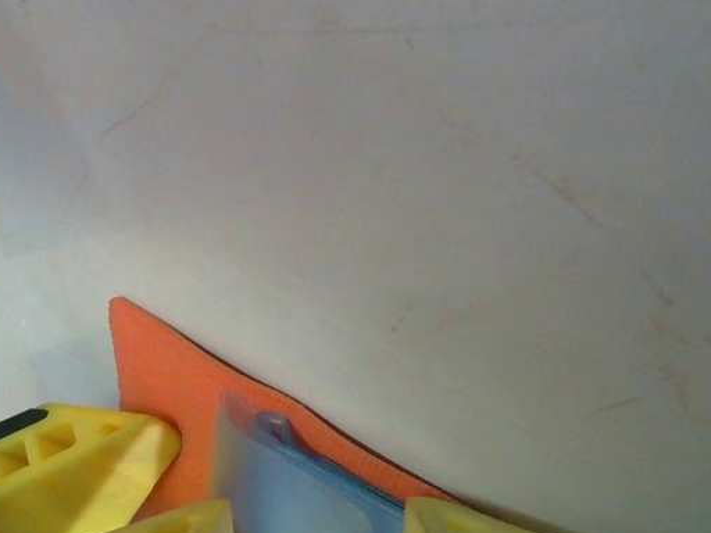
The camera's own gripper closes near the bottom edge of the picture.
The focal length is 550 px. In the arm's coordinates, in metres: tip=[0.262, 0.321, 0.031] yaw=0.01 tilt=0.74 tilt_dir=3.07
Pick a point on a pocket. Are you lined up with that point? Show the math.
Pocket: at (288, 471)
Spot straight below the gripper: (376, 480)
Gap right in the image ≈ -0.021 m
Gap up in the image ≈ -0.007 m
Image right, in the arm's axes = (cos(yaw), sin(yaw)) = (cos(0.01), sin(0.01)) = (1.000, 0.010)
Image up, in the arm's axes = (-sin(yaw), cos(yaw)) = (-0.010, 1.000)
Move = gap right * image right + gap up * image up = -0.021 * (1.000, 0.010) + (-0.007) * (-0.010, 1.000) = (-0.021, -0.007) m
Goal = tip + move = (0.262, 0.321) + (-0.021, -0.007) = (0.241, 0.314) m
Distance to move = sqrt((-0.021)^2 + (-0.007)^2) = 0.022 m
Lined up (within 0.02 m)? 0.022 >= 0.02, so no
